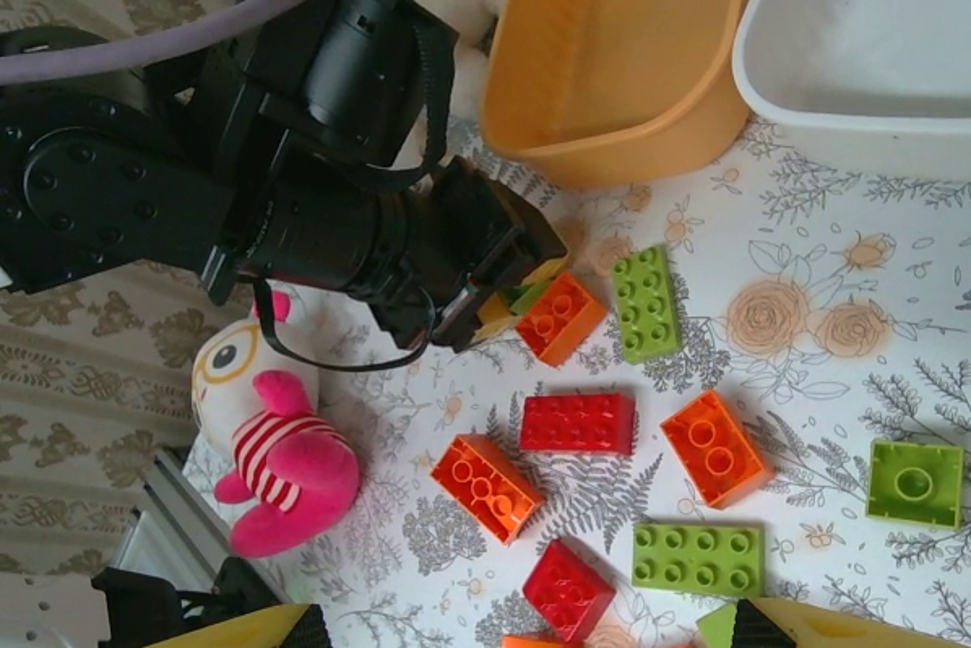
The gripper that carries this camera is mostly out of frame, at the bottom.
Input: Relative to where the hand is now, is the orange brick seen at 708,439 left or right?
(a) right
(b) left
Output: a
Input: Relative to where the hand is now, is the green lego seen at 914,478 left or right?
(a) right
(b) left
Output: a
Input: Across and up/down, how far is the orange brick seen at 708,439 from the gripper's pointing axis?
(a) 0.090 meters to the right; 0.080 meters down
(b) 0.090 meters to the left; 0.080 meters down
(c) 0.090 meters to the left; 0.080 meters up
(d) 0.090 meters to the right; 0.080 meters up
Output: a
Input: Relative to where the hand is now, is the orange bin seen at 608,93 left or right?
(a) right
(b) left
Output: a
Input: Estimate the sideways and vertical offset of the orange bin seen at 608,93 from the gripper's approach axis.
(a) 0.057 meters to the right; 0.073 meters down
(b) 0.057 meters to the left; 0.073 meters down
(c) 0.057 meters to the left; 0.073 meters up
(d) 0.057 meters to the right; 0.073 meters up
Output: d
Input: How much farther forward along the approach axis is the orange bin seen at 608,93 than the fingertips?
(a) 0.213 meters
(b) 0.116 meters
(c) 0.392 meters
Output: c
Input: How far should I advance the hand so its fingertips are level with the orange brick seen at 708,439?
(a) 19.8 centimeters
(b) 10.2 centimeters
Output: a
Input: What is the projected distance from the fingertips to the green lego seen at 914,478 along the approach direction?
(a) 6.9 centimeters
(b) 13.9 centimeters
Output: b
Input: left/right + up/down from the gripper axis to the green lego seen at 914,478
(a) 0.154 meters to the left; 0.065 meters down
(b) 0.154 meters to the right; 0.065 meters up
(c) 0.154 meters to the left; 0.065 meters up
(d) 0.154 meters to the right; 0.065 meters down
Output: d
